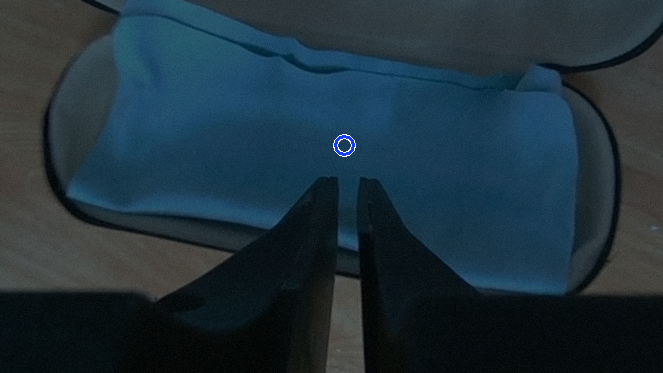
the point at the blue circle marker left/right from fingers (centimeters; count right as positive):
-0.2
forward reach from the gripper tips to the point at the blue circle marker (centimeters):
2.2
